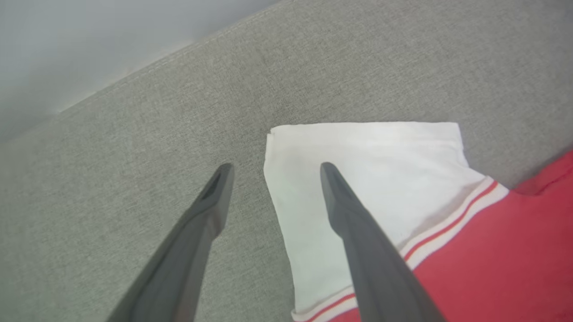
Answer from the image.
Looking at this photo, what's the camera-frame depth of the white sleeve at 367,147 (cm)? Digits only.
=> 15.2
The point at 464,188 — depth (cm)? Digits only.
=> 15.6
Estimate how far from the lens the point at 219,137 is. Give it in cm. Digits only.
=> 15.6
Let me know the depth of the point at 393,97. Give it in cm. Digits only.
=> 16.3
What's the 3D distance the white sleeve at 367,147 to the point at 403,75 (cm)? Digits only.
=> 6.6
